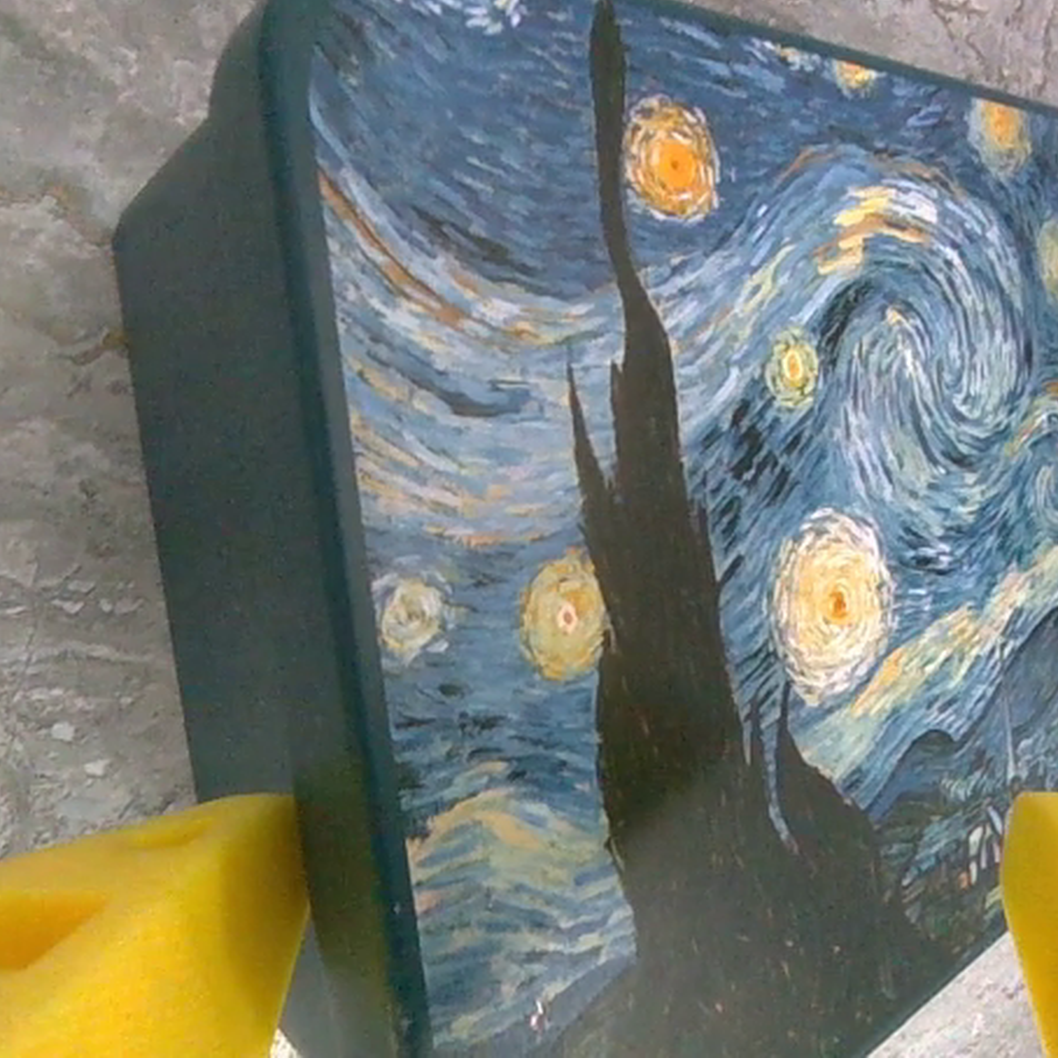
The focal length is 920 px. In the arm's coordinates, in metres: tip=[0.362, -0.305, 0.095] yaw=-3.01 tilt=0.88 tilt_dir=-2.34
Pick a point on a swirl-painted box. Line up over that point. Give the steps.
Swirl-painted box: pixel (669, 520)
Where the gripper would land: (638, 835)
Gap right in the picture ~ 0.004 m
Gap up in the picture ~ 0.032 m
Picture right, in the arm's axes = (cos(yaw), sin(yaw)) = (cos(-3.01), sin(-3.01)) = (-0.991, -0.131)
Picture up, in the arm's axes = (-sin(yaw), cos(yaw)) = (0.131, -0.991)
Move = gap right * picture right + gap up * picture up = 0.004 * (-0.991, -0.131) + 0.032 * (0.131, -0.991) = (0.000, -0.032) m
New position = tip + move = (0.362, -0.305) + (0.000, -0.032) = (0.362, -0.337) m
Length of the move = sqrt(0.000**2 + (-0.032)**2) = 0.032 m
Lined up already (within 0.02 m)? 0.032 >= 0.02, so no
